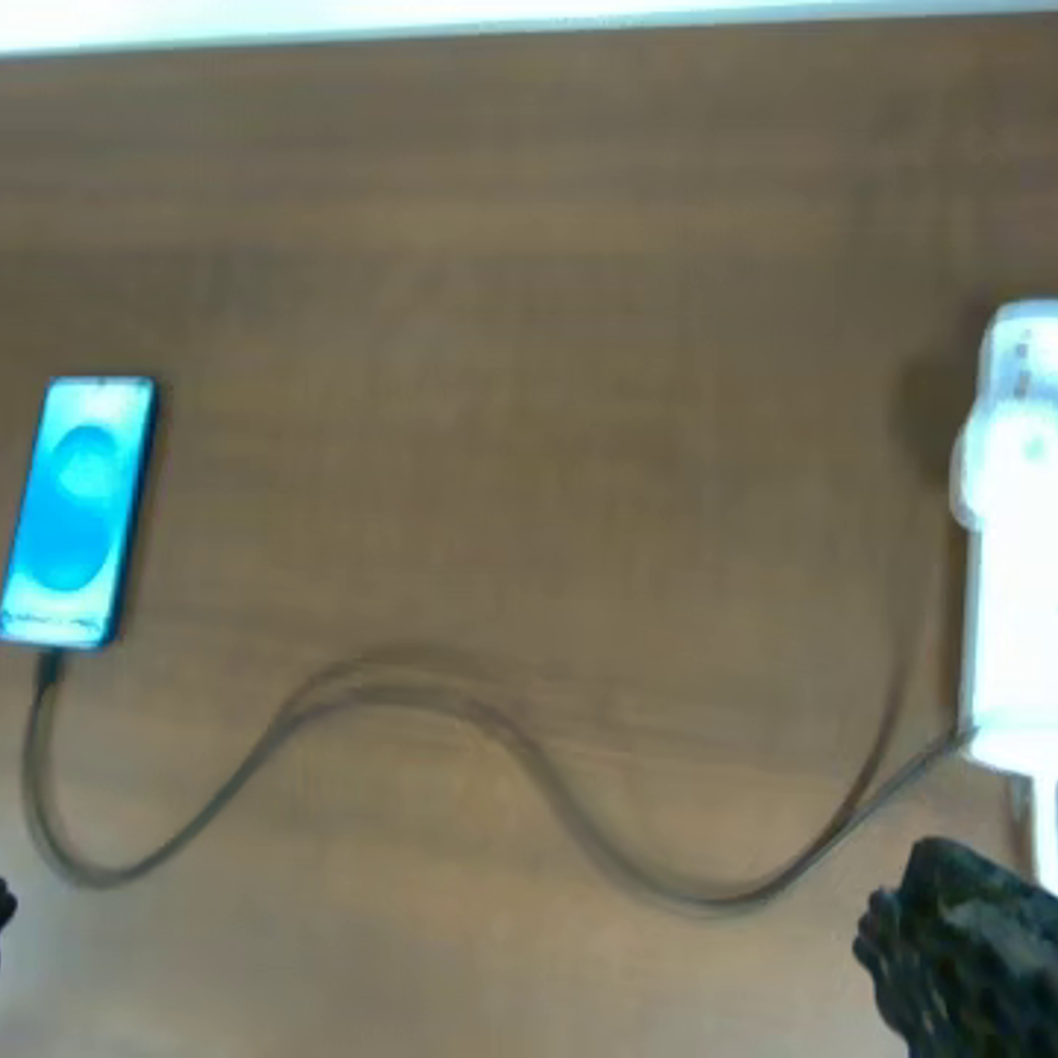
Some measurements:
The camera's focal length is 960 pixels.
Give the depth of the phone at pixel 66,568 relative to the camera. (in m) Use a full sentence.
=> The phone at pixel 66,568 has a depth from the camera of 0.545 metres.
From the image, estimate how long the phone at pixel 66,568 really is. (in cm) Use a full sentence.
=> Measured along its longest side, the phone at pixel 66,568 is about 16.1 centimetres.
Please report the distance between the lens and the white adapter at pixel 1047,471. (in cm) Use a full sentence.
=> The white adapter at pixel 1047,471 has a depth from the camera of 39.4 centimetres.
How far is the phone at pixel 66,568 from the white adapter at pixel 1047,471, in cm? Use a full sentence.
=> In the real scene, the phone at pixel 66,568 and the white adapter at pixel 1047,471 are separated by 49.4 centimetres, point to point.
